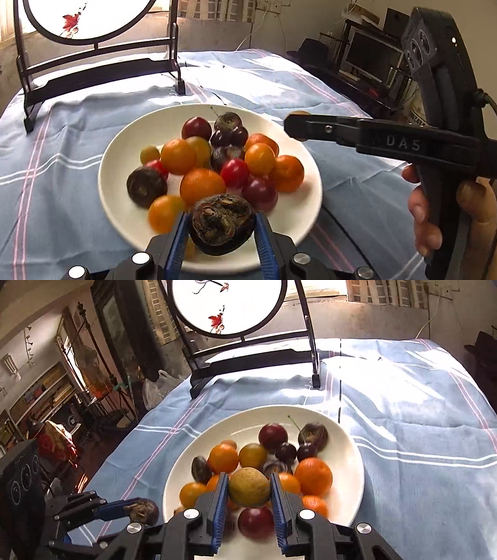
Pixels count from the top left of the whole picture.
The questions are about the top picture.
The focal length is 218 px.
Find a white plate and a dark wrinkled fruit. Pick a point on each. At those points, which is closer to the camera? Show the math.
White plate: at (117, 214), depth ≈ 17.9 cm
Dark wrinkled fruit: at (221, 228), depth ≈ 10.8 cm
Depths: 10.8 < 17.9
Closer: dark wrinkled fruit
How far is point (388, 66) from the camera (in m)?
1.01
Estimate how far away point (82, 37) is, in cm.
31.6
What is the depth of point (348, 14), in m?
1.05
